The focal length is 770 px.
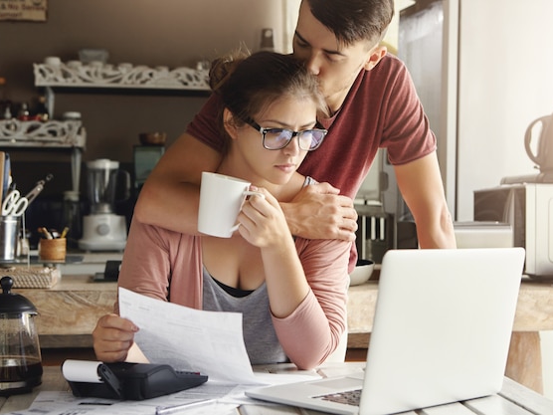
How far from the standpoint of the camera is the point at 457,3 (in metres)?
3.14

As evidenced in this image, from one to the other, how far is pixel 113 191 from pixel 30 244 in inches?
19.0

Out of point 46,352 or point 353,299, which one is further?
point 46,352

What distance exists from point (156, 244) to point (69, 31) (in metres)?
3.08

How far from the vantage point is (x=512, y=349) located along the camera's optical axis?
228cm

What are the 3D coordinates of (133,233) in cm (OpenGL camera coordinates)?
(-26, -5, -138)

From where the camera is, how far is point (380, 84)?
1.65 meters

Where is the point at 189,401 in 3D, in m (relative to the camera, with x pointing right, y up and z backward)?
(-0.12, -0.26, -1.04)

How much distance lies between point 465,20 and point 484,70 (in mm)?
220

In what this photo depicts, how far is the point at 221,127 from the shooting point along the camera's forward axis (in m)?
1.45

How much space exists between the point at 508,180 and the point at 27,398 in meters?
2.06

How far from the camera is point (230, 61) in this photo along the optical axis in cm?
146

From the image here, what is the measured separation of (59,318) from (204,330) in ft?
3.47

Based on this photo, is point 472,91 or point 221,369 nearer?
point 221,369

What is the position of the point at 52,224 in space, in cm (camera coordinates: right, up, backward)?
(-115, -9, -393)

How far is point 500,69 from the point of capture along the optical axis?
3187 millimetres

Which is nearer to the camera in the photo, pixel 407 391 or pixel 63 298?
pixel 407 391

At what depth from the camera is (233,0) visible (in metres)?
4.28

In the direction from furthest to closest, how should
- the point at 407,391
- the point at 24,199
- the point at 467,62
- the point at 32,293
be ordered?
the point at 467,62 > the point at 24,199 > the point at 32,293 > the point at 407,391

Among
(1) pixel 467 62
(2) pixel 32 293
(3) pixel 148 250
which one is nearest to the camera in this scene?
(3) pixel 148 250

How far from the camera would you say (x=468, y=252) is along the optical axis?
38.9 inches

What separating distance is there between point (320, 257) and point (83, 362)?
47 cm

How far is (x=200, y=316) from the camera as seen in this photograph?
3.49 feet
